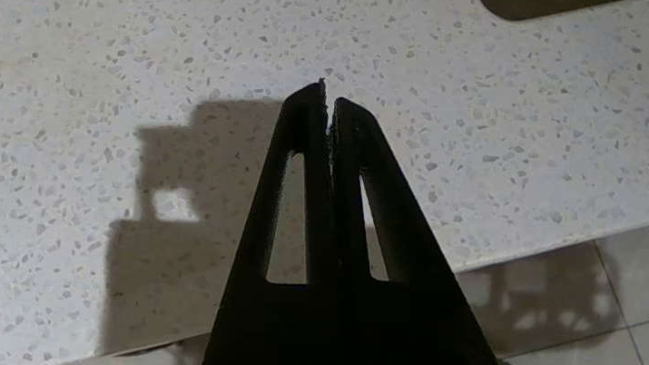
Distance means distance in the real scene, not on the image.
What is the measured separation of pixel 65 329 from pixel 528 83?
8.70 inches

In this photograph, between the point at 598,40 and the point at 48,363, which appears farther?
the point at 598,40

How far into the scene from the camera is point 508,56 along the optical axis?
27.2cm

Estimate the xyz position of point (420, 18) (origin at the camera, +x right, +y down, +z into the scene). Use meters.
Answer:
(0.044, -0.076, 0.272)

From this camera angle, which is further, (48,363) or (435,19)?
(435,19)

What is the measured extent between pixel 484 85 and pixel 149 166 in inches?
5.93

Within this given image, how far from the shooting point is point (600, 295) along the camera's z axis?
39.70 inches

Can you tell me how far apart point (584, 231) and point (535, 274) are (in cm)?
82.9

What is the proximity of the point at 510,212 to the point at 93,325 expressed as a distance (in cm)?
17.5

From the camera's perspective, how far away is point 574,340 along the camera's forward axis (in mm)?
952

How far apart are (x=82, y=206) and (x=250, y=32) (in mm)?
106

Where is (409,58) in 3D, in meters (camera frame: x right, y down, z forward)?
(0.038, -0.056, 0.267)

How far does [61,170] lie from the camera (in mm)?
240

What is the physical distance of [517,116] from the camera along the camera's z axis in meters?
0.265

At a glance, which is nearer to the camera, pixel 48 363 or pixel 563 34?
pixel 48 363

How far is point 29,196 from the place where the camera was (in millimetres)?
236

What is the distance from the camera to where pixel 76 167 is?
24.1 centimetres

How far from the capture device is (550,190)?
259 mm

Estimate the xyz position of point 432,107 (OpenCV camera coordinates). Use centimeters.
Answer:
(4.7, -3.3, 26.3)

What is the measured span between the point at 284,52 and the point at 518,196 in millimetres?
118

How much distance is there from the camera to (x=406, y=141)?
25.8cm
